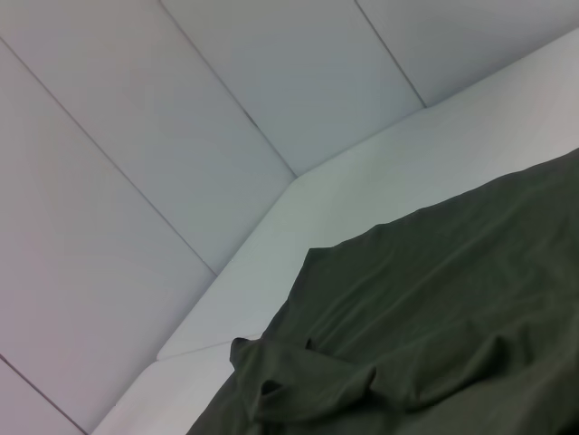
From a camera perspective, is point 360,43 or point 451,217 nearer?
point 451,217

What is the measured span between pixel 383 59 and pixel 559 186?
596 millimetres

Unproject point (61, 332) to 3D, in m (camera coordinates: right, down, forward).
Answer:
(-0.407, 0.195, 0.965)

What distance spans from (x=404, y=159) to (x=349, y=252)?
24.8 centimetres

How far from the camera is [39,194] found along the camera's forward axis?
0.992 metres

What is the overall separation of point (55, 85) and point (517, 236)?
35.02 inches

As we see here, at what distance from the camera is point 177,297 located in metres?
1.119

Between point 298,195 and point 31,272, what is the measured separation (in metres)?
0.563

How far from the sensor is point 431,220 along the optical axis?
680 millimetres

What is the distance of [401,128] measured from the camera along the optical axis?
3.615 ft

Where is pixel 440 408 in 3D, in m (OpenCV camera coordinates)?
(0.108, 0.139, 0.411)

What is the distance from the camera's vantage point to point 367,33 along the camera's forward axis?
3.447ft

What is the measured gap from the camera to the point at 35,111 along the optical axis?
101.8 cm

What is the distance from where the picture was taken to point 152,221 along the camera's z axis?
1.123 metres

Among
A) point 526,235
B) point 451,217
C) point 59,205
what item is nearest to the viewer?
point 526,235

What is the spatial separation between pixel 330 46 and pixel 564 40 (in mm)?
427

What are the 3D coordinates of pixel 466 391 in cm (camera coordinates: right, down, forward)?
(12.7, 12.6, 40.9)

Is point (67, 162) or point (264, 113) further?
point (264, 113)

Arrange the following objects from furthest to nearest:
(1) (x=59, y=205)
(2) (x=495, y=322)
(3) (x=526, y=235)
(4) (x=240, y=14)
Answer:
(4) (x=240, y=14)
(1) (x=59, y=205)
(3) (x=526, y=235)
(2) (x=495, y=322)

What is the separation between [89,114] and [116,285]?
1.108ft

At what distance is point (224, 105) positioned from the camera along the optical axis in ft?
4.246

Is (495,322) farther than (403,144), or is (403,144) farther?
(403,144)

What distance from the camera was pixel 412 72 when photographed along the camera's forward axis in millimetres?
1060
